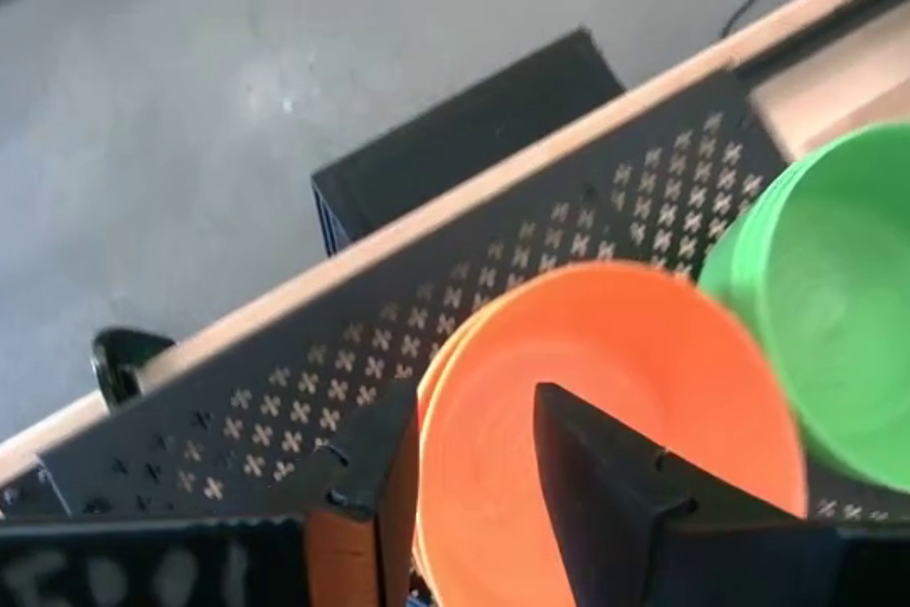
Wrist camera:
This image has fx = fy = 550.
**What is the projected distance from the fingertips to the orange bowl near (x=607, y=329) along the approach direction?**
approx. 6.6 cm

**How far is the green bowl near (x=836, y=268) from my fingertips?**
approx. 19.2 cm

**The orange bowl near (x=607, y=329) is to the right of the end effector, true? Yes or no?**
yes

